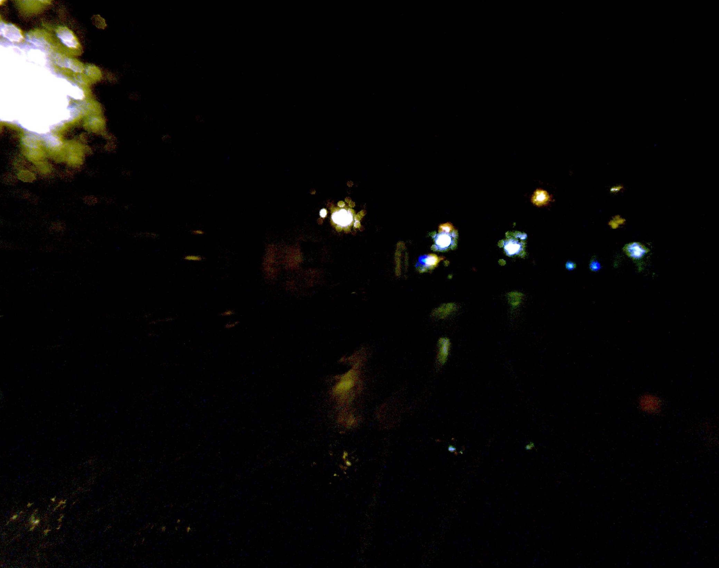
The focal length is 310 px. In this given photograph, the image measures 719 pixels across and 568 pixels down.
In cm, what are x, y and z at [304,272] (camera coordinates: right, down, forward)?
(-247, -50, 1447)

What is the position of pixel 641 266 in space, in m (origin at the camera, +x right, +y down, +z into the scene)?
(30.68, -1.92, 31.38)

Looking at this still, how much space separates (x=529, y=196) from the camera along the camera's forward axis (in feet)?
139

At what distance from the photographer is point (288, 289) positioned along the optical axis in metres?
13.8

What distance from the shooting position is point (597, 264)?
33687mm

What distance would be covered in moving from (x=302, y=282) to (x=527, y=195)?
41144mm

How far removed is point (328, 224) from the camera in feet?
52.1

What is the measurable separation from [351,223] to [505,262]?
125 ft

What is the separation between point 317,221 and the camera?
15232 mm

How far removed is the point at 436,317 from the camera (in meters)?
10.6

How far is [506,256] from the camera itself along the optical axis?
4747cm

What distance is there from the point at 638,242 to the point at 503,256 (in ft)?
61.2

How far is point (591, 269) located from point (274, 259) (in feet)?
123

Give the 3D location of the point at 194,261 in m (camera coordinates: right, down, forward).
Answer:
(-5.07, -0.71, 10.21)

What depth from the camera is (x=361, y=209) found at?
17970 millimetres

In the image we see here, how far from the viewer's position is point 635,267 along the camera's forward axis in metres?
30.8
